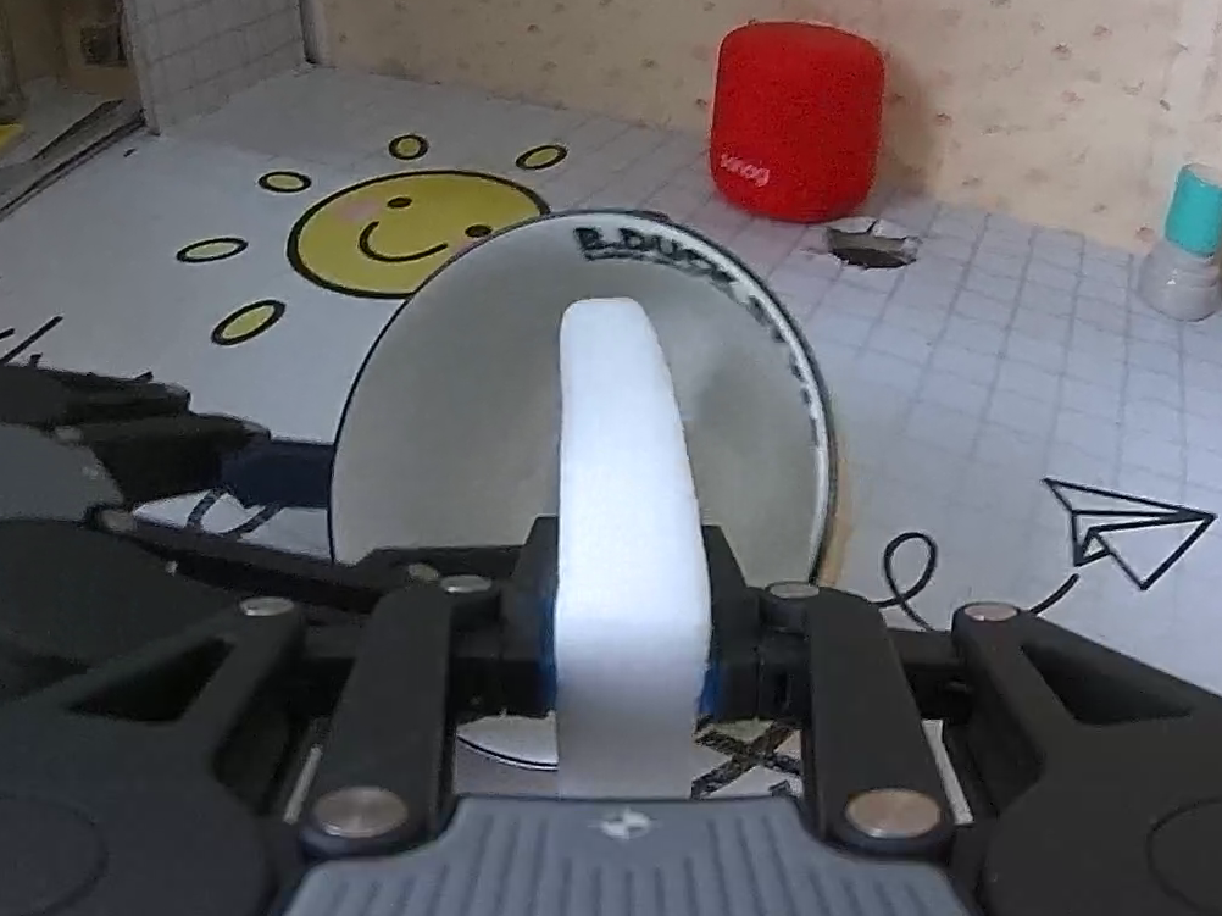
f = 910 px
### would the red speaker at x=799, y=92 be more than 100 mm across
no

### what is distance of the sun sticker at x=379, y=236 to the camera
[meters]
0.399 m

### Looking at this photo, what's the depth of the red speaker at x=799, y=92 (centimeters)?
37.9 cm

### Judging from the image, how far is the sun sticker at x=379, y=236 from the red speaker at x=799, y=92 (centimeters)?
19.7 cm

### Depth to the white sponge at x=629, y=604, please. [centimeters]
9.3 cm

